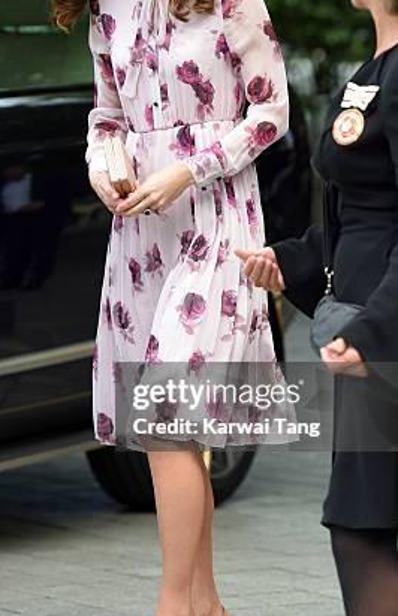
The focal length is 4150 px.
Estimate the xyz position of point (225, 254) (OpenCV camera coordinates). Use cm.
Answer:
(6, -13, 984)

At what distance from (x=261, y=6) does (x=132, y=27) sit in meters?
0.33

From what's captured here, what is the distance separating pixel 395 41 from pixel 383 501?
2.81 ft

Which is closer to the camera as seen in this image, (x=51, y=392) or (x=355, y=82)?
(x=355, y=82)

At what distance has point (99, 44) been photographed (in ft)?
33.7

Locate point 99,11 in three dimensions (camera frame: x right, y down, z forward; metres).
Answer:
(-0.25, -0.73, 10.24)

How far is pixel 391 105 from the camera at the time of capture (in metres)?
7.45

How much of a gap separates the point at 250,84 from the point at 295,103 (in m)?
5.03

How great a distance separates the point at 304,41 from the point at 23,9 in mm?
19158

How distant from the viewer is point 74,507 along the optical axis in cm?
1484

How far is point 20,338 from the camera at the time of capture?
12721 mm

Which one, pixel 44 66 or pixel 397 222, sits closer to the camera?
pixel 397 222

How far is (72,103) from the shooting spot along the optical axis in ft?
43.3

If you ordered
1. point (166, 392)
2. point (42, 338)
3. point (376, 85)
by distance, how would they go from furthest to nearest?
1. point (42, 338)
2. point (166, 392)
3. point (376, 85)

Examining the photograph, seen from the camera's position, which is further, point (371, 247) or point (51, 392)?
point (51, 392)

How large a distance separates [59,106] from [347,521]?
553 centimetres

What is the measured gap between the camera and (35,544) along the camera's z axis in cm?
1357

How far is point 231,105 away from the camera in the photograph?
32.6 ft

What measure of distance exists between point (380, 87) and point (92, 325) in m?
5.66

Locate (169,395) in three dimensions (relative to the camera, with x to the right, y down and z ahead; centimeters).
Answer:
(-7, 20, 965)

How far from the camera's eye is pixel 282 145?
47.3ft

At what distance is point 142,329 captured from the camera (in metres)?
9.97

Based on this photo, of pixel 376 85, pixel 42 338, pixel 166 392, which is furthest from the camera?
pixel 42 338
